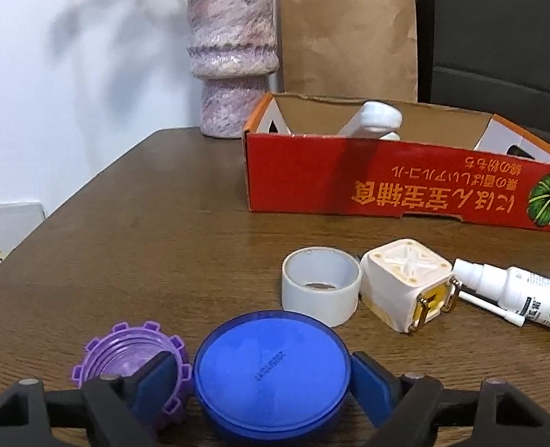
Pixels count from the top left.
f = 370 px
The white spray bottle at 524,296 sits 7.3 inches from the camera.
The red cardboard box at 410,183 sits 11.4 inches from the camera.
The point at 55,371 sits 6.5 inches from the camera.
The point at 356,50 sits 19.4 inches from the camera.
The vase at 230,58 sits 18.2 inches from the camera.
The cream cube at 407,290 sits 7.0 inches from the camera.
